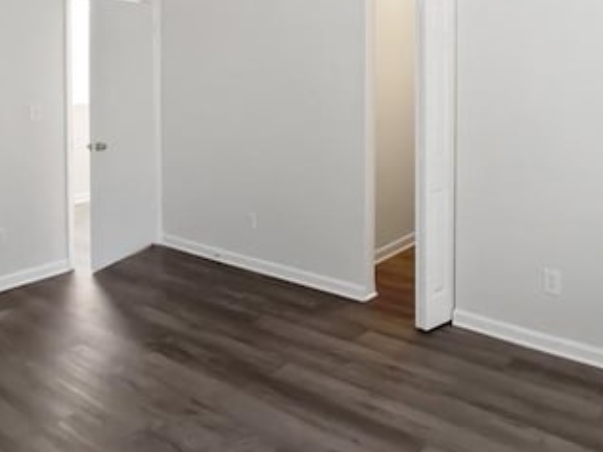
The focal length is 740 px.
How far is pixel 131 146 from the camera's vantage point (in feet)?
18.5

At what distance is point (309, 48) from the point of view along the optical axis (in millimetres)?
4798

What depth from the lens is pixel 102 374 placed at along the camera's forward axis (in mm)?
3542

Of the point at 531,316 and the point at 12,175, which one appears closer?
the point at 531,316

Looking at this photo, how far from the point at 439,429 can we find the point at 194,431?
101 centimetres

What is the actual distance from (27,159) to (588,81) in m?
3.46

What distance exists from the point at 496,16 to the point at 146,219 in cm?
314

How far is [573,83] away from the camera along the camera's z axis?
364 cm

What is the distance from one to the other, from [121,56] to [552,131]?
10.4 ft

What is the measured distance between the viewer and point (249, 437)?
2.97 meters

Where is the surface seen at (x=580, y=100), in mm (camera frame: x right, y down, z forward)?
(1340, -598, 3626)

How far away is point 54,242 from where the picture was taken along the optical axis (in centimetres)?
520

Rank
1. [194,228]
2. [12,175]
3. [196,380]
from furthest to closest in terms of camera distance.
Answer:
[194,228], [12,175], [196,380]

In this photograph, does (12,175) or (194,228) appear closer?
(12,175)

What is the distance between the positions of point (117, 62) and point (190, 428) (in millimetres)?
3267

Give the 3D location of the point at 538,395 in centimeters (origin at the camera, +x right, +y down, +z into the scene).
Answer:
(107, 77, 336)

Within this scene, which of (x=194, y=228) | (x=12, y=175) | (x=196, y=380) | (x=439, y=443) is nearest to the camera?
(x=439, y=443)

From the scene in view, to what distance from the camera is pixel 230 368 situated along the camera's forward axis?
3.65 meters

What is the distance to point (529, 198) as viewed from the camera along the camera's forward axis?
3.88 metres

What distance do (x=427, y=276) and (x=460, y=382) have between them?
2.43 ft

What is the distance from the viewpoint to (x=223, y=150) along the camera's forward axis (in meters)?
5.42

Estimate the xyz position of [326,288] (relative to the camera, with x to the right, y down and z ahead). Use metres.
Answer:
(0.16, 0.41, 4.90)

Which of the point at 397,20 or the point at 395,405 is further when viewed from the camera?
the point at 397,20
